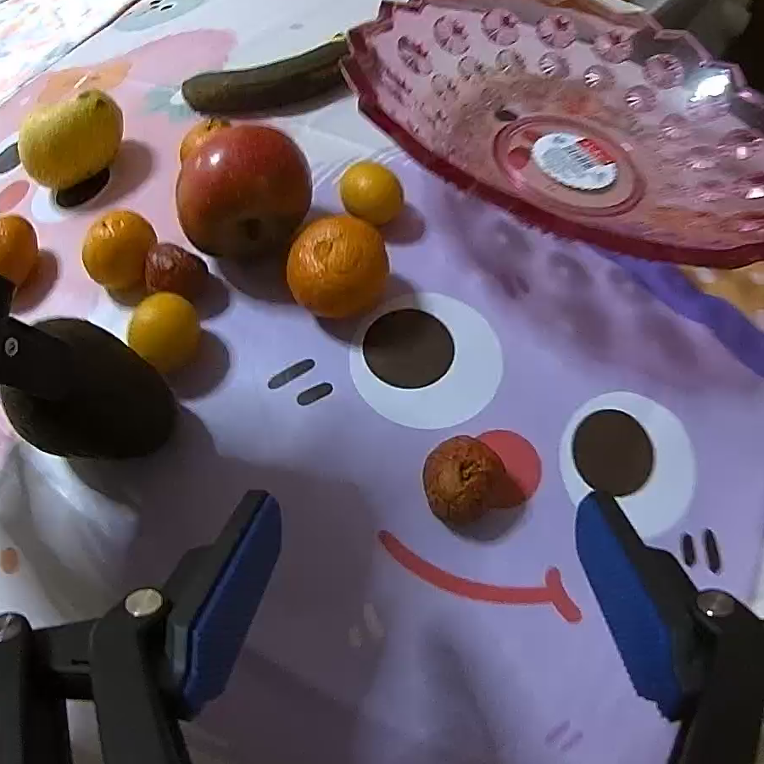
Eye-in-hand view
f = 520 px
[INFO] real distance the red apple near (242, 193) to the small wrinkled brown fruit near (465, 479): 15 cm.
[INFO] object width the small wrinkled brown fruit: 3 cm.
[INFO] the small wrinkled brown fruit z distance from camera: 18 cm.
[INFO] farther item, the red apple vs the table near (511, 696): The red apple.
